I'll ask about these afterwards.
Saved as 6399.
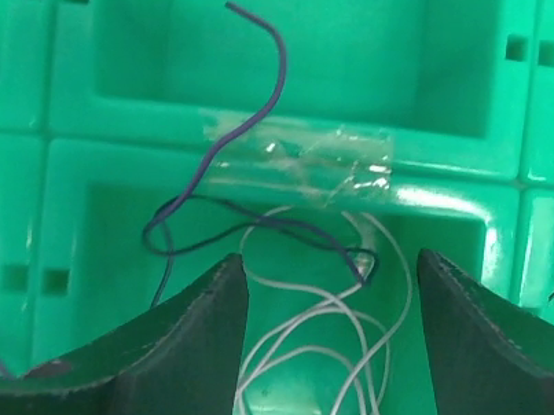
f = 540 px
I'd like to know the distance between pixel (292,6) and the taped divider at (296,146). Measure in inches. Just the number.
3.6
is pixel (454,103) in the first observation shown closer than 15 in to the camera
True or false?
True
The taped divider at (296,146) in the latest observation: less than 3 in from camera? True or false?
False
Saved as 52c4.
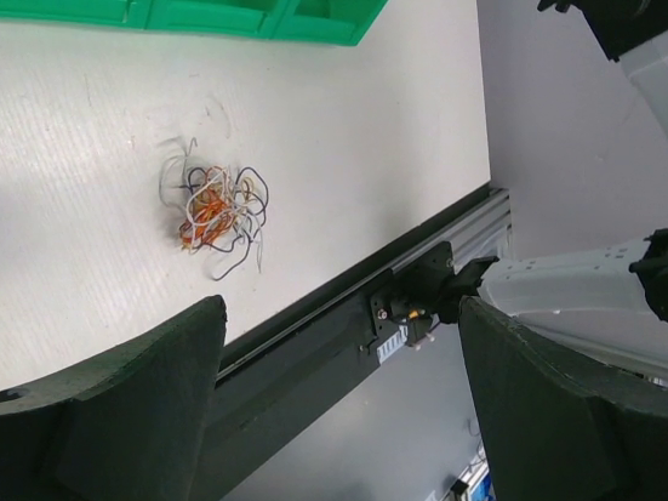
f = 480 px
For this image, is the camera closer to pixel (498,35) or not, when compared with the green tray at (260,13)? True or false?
False
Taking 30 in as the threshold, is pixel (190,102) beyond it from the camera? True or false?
False
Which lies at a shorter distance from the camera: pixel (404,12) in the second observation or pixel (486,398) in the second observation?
pixel (486,398) in the second observation
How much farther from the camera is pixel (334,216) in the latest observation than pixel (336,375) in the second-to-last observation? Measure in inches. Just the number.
15.1
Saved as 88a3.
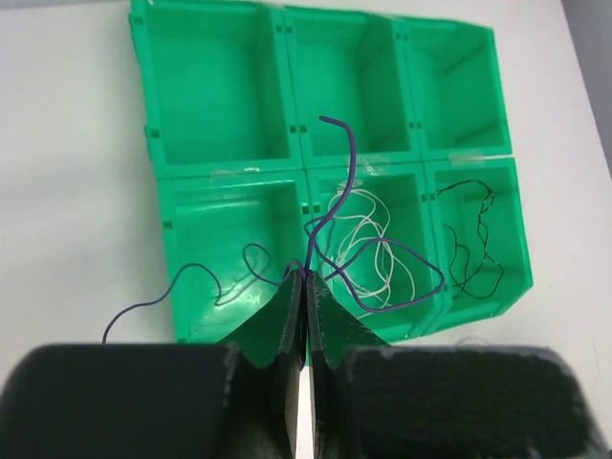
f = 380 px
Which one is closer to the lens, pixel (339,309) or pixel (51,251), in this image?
pixel (339,309)
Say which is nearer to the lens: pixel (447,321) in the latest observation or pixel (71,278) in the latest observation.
pixel (71,278) in the latest observation
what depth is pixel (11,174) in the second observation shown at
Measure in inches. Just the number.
14.1
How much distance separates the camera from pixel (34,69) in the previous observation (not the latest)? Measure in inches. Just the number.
14.1
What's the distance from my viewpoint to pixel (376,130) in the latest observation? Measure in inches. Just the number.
15.9
